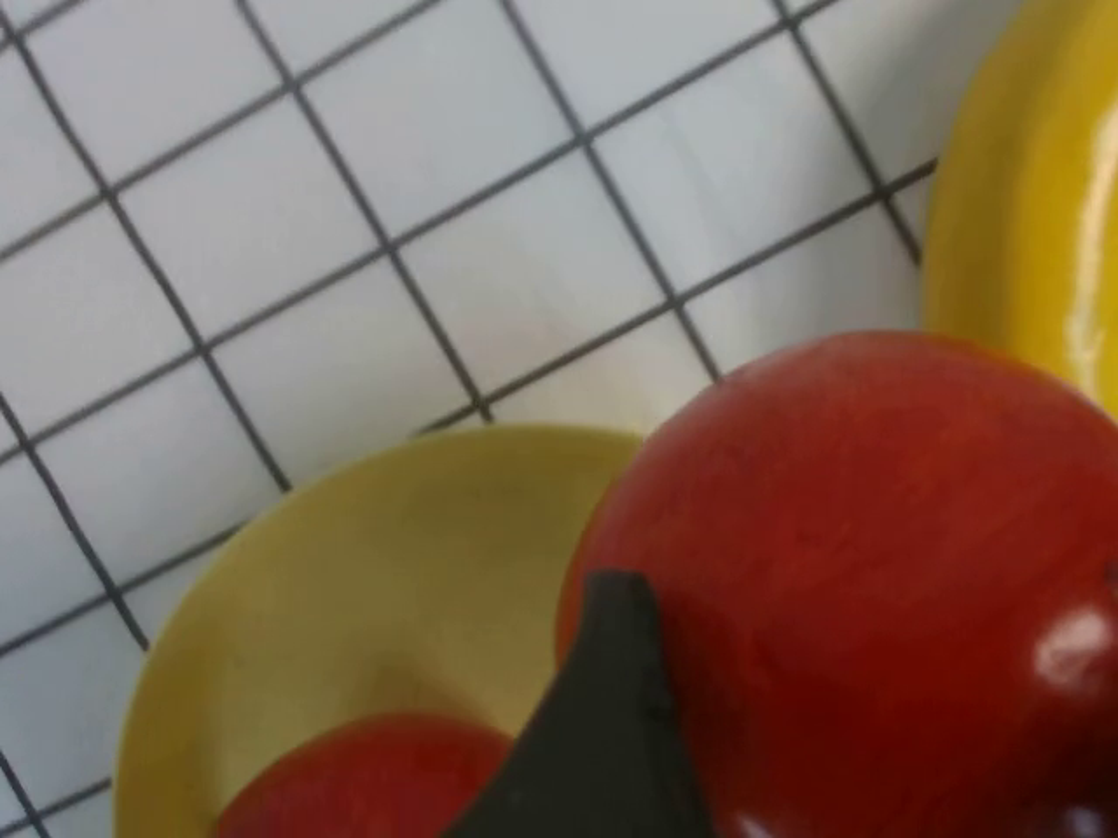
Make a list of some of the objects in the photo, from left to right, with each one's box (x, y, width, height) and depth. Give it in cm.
1. yellow plate: [115, 428, 524, 410], 23.3 cm
2. yellow plate: [924, 0, 194, 416], 18.1 cm

